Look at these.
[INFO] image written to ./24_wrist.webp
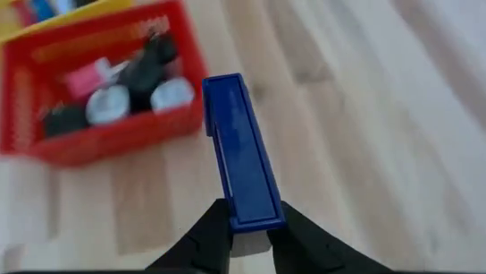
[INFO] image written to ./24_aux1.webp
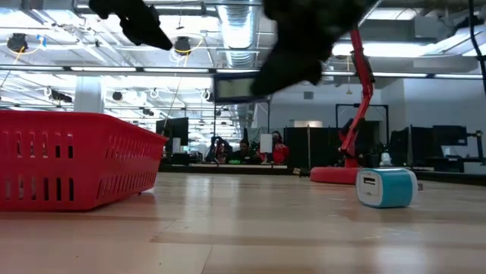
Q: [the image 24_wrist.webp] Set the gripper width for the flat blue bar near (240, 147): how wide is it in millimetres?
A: 15
